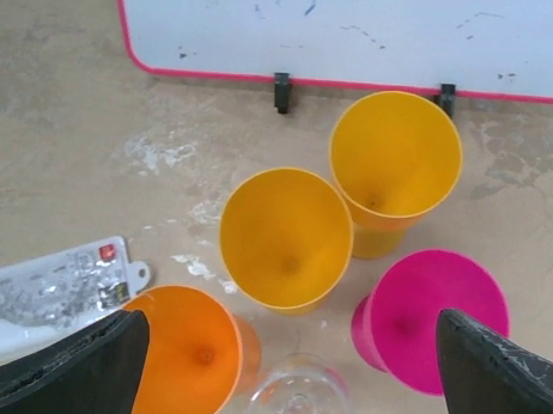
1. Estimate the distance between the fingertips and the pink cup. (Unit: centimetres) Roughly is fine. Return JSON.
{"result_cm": 22}
